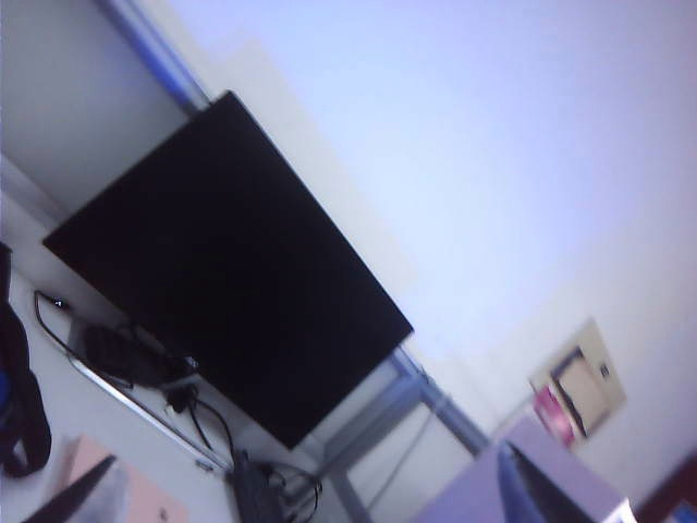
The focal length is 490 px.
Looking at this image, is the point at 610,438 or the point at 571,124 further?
the point at 610,438

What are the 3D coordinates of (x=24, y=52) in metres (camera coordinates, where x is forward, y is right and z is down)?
(0.649, -0.438, -0.276)

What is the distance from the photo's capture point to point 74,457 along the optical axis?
1.630 feet

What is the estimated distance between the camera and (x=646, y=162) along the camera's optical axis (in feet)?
3.703

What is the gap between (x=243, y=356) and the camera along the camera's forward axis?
80.6 cm

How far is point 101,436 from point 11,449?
0.242 m

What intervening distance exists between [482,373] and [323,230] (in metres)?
0.582

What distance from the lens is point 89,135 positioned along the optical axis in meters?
0.713

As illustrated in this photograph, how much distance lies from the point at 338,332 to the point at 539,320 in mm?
545

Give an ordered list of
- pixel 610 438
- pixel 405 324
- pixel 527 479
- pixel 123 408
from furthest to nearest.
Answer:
1. pixel 610 438
2. pixel 405 324
3. pixel 123 408
4. pixel 527 479

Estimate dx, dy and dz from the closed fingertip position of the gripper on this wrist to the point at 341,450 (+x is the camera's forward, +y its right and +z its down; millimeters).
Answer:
(986, -26, 371)

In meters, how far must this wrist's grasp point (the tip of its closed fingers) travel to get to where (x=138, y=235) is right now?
0.662

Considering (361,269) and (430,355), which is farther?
(430,355)

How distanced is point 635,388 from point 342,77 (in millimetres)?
1126

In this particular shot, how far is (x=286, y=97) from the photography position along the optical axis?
83.1 centimetres

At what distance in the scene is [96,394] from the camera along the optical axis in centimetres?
65.7

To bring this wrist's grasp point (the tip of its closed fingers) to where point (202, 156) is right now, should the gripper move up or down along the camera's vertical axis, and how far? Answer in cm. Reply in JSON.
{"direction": "up", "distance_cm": 18.5}

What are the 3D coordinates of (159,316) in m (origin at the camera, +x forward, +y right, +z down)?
(0.731, -0.292, 0.079)

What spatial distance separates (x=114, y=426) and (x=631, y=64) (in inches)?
45.26

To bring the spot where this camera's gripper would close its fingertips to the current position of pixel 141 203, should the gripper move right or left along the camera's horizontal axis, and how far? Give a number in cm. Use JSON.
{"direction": "left", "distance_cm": 28.4}

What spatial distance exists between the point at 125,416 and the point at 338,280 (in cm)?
36.8

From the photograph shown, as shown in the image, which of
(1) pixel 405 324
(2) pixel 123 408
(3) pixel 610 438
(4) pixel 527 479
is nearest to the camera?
(4) pixel 527 479

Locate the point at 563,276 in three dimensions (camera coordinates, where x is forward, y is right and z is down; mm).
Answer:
(1143, 474, 31)

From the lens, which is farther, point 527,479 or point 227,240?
point 227,240

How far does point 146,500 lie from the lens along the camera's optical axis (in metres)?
0.542

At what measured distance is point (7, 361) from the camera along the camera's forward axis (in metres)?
0.422

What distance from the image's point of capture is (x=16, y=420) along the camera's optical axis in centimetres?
39.1
